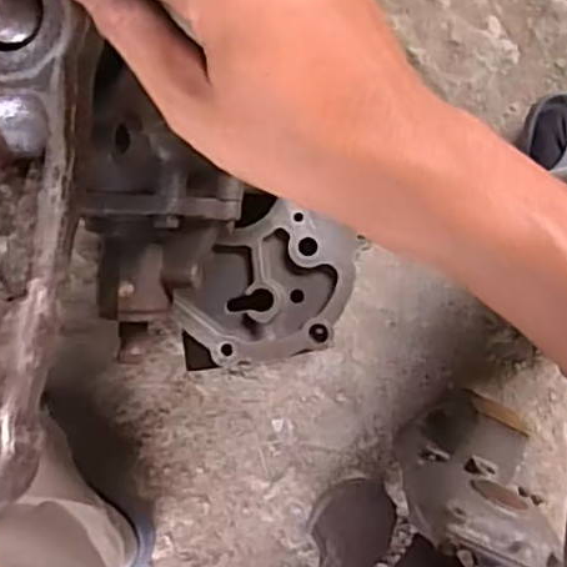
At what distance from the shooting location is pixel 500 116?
78.6 cm

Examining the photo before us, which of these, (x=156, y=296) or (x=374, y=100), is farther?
(x=156, y=296)

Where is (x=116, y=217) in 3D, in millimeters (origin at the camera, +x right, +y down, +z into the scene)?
(-94, -38, 452)

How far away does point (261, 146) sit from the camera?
0.753 feet

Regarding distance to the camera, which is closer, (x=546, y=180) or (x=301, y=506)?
(x=546, y=180)

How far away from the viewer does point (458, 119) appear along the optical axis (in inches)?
9.51

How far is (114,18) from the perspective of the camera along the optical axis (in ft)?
0.75

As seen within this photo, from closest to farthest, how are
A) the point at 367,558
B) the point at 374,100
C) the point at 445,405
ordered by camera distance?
the point at 374,100, the point at 367,558, the point at 445,405

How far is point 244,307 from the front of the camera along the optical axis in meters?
0.54

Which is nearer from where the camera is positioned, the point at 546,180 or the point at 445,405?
the point at 546,180

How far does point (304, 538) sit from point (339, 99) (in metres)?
0.64

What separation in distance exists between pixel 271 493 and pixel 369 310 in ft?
0.67

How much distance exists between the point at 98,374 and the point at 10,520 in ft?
1.27

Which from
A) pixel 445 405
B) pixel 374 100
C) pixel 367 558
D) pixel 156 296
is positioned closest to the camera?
pixel 374 100

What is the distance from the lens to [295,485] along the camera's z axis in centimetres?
78.5

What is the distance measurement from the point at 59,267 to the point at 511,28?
2.188 feet

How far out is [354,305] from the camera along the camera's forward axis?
789 millimetres

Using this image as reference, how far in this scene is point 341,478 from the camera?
78.5 cm

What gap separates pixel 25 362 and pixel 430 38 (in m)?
0.64

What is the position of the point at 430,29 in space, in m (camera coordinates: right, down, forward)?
(0.152, -0.265, 0.772)

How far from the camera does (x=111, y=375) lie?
0.79 metres

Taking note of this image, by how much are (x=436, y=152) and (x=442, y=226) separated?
23mm

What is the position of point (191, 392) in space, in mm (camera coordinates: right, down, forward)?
(-89, 107, 798)
